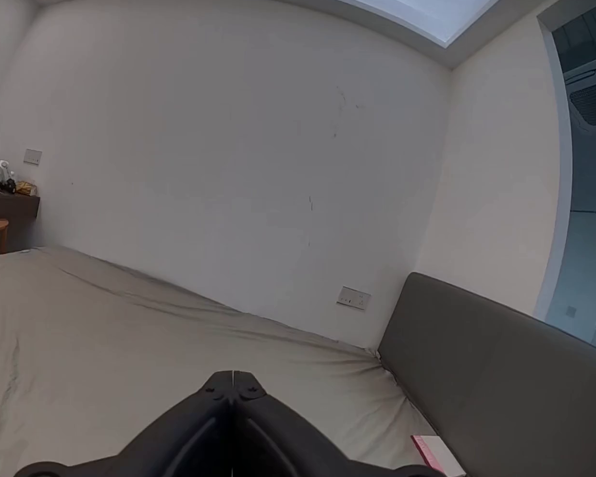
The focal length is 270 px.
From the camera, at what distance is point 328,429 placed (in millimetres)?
658

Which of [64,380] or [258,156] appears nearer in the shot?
[64,380]

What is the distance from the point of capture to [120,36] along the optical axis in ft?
3.856

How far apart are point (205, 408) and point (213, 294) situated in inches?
53.87

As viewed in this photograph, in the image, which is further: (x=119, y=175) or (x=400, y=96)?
(x=400, y=96)

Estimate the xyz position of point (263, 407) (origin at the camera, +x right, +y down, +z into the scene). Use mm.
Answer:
(-9, 54, 76)

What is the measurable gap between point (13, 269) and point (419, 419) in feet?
5.856

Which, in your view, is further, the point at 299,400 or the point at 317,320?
the point at 317,320

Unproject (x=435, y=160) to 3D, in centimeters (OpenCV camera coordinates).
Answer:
(82.8, -46.0, 148.0)

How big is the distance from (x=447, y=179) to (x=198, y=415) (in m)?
1.644

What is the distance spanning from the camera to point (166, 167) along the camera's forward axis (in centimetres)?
128.3

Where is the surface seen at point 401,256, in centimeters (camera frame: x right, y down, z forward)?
(58.1, 8.9, 147.8)

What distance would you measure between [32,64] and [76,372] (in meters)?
2.250

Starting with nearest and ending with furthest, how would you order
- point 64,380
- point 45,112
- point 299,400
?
point 64,380, point 299,400, point 45,112

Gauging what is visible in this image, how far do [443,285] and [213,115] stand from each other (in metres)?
1.394

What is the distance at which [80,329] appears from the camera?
0.617m

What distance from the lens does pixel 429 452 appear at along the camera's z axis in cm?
64.9

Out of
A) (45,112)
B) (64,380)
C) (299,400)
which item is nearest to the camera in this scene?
(64,380)

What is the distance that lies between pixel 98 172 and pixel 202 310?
0.989 meters

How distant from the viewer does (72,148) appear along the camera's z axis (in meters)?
1.184

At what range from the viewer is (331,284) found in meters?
1.435

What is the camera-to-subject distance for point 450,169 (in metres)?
1.397

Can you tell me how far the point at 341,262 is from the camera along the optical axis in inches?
56.51
